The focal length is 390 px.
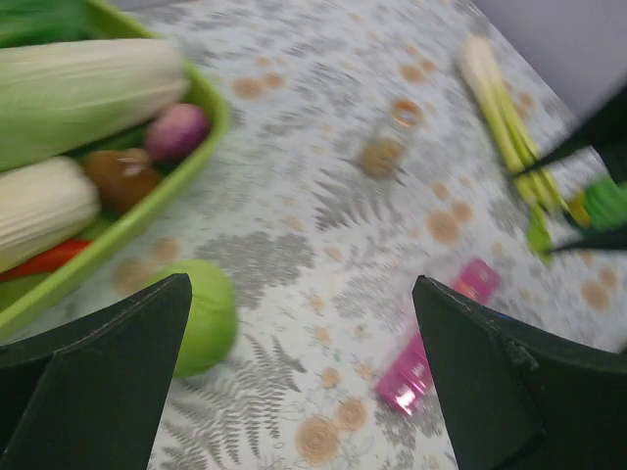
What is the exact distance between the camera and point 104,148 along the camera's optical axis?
368 millimetres

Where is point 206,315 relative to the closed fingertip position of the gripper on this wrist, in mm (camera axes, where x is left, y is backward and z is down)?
(74, -143, 41)

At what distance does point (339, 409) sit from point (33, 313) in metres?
0.284

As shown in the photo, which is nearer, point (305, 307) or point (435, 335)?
point (435, 335)

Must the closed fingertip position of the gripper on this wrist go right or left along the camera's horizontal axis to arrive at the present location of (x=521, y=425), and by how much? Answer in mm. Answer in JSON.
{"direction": "right", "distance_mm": 45}

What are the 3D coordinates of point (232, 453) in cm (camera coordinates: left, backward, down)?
(6.5, -33.6, 19.0)

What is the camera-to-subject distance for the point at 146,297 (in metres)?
0.115

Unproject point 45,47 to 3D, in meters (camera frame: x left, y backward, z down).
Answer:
(0.206, -0.300, -0.151)

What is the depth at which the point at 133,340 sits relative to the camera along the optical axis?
0.101 metres

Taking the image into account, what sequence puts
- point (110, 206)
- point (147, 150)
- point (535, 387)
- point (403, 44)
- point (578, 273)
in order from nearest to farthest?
point (535, 387)
point (110, 206)
point (147, 150)
point (578, 273)
point (403, 44)

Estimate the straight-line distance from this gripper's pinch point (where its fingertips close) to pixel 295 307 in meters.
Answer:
0.260

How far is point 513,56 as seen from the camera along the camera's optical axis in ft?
2.213

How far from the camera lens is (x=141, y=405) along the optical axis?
10.7cm

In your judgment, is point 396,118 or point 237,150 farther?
point 237,150

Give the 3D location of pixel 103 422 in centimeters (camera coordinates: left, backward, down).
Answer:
(4.6, -8.7, 4.2)

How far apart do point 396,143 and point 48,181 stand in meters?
0.344

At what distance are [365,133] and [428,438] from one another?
0.373 metres

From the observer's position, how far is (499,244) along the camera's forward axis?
495mm

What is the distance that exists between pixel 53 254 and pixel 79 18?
0.773 feet

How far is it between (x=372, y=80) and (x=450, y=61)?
0.162 meters

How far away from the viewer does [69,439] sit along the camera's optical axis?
75 millimetres

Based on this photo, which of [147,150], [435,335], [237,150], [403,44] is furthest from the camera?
[403,44]

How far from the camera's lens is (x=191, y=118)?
0.384 metres

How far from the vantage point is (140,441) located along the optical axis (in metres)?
0.107

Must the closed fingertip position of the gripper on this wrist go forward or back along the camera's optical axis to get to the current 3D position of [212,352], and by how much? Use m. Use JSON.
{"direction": "forward", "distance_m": 0.148}

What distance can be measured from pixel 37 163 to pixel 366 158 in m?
0.341
